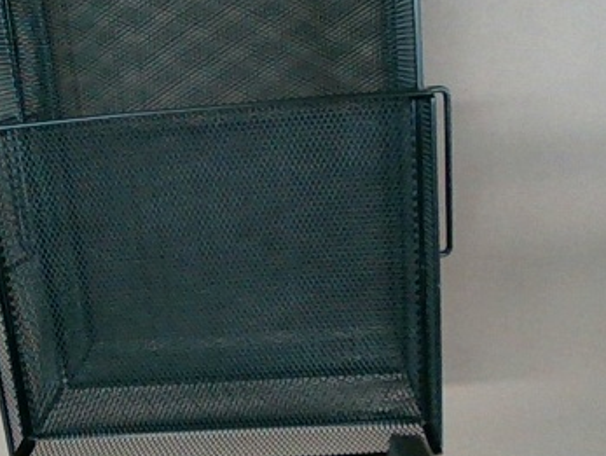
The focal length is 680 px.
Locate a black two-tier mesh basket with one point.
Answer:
[203, 117]

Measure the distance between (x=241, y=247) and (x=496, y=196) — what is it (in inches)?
7.41

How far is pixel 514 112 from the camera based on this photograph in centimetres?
48.6

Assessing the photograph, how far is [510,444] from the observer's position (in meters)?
0.553

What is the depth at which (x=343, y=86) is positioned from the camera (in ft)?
1.565

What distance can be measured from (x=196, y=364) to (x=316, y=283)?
0.109 metres

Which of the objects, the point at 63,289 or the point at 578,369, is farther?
the point at 578,369

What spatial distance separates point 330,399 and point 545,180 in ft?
0.725

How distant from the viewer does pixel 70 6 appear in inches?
17.92

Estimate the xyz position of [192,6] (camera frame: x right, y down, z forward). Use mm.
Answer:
(-76, -154, 459)

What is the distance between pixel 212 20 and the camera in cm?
46.2

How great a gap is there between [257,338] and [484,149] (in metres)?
0.217

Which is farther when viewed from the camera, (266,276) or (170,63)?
(266,276)

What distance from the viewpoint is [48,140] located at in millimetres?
455

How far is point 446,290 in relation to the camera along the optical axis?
0.519 meters

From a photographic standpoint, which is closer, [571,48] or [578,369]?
[571,48]

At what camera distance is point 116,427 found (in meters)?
0.405

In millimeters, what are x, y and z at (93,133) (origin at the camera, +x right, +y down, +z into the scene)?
(-152, -68, 475)
